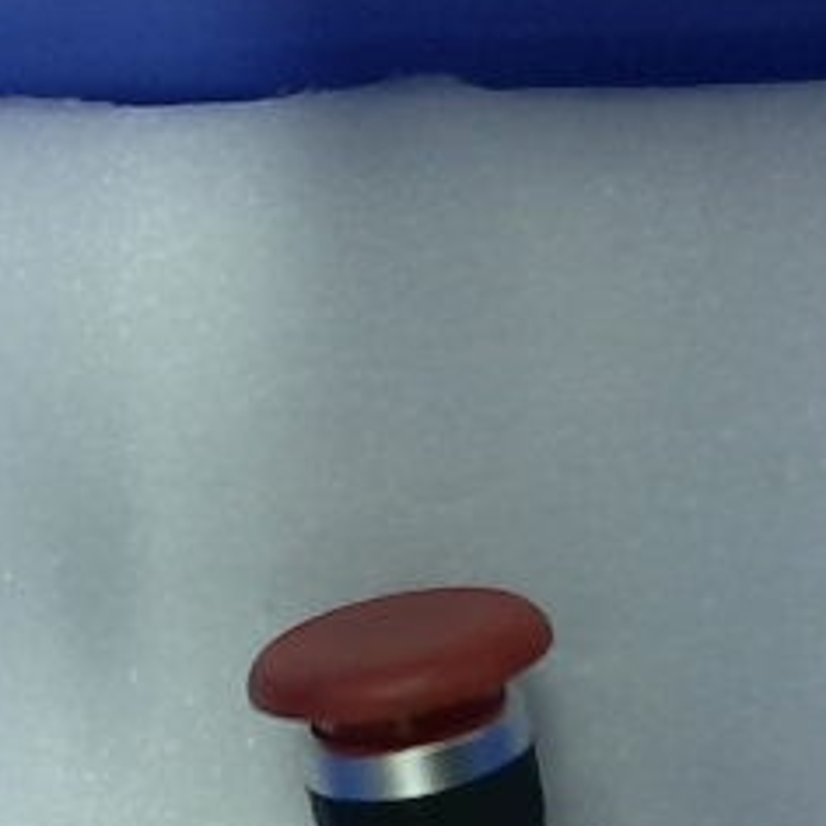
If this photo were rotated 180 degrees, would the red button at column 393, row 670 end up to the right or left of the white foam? right
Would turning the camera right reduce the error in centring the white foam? yes
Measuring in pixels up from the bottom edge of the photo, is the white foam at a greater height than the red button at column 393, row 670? yes
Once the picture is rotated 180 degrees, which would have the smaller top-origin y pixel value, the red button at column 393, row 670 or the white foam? the red button
